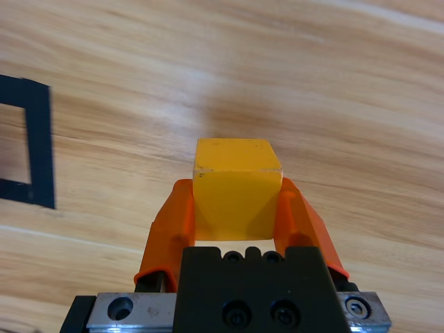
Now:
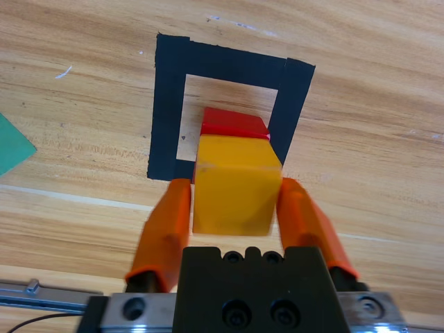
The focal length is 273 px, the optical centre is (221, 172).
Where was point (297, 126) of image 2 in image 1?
[54, 143]
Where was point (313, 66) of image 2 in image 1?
[49, 87]
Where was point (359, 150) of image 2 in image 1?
[124, 169]
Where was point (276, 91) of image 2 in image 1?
[21, 109]
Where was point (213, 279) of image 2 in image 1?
on the gripper
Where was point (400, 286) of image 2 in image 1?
hidden
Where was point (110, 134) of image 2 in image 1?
out of view
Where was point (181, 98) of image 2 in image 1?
out of view
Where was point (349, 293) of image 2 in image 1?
on the gripper
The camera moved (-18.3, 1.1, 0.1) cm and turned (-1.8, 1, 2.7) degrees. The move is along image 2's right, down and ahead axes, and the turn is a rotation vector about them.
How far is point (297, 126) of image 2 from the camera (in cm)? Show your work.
Same point in image 1: (54, 143)
Lens distortion: small
Corrected for the turn = (54, 143) rotated by (1.8, -1, -2.7) degrees = (45, 142)
Parallax in x = 45 - 297 = -252 px
Pixels from centre = 45 - 221 = -176 px
Depth = (focal length · move right - pixels from centre · move ahead) / parallax = (273 · (-18.3) - (-176) · 0.1) / (-252) = (-4995.9 - (-17.6)) / (-252) = -4978.3 / (-252) = 19.8 cm
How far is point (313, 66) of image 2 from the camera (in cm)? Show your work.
Same point in image 1: (49, 87)
Lens distortion: small
Corrected for the turn = (49, 87) rotated by (1.8, -1, -2.7) degrees = (36, 85)
Parallax in x = 36 - 313 = -277 px
Pixels from centre = 36 - 221 = -185 px
Depth = (focal length · move right - pixels from centre · move ahead) / parallax = (273 · (-18.3) - (-185) · 0.1) / (-277) = (-4995.9 - (-18.5)) / (-277) = -4977.4 / (-277) = 18.0 cm
